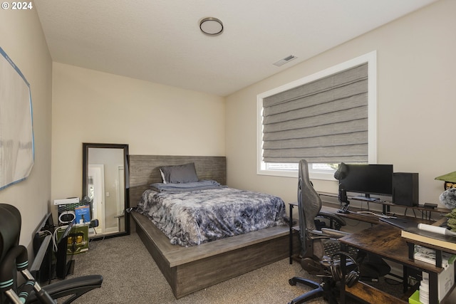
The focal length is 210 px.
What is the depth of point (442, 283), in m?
1.267
